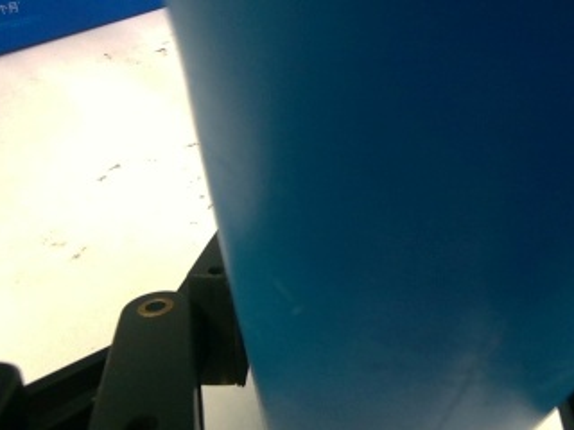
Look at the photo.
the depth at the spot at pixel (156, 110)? 26.8 cm
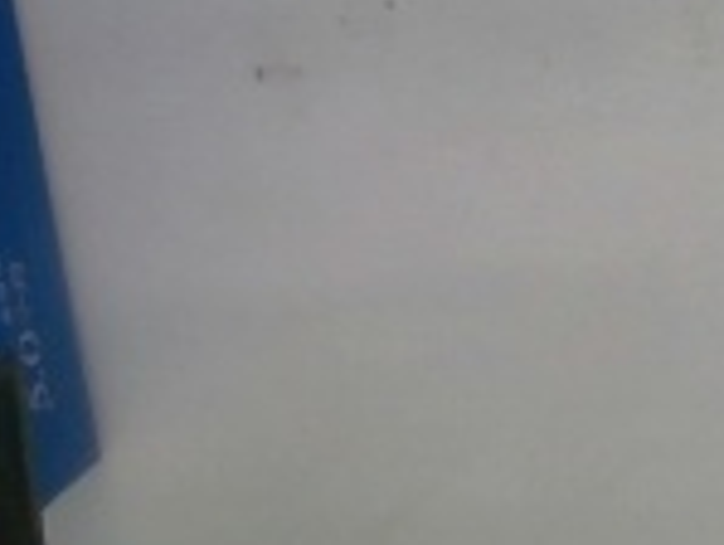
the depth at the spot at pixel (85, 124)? 24.1 cm
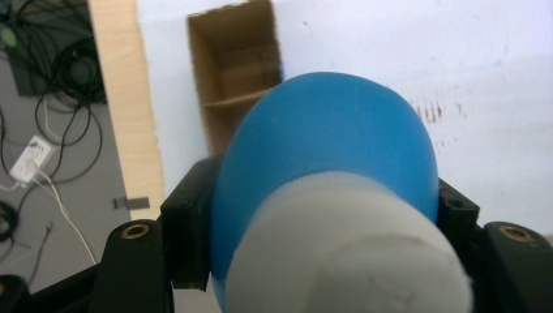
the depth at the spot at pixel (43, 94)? 116.1 cm
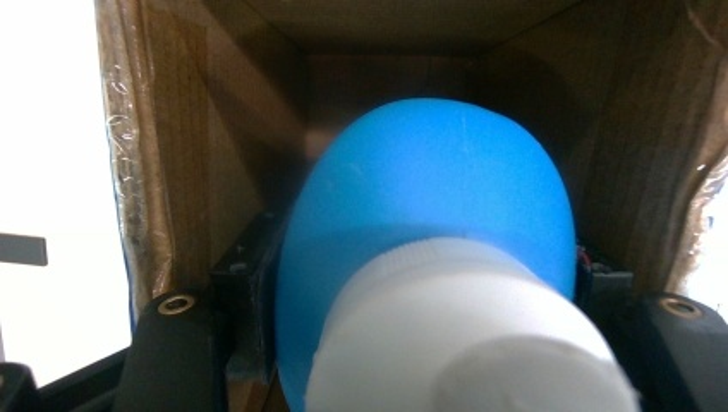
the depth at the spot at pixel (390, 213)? 6.8 cm
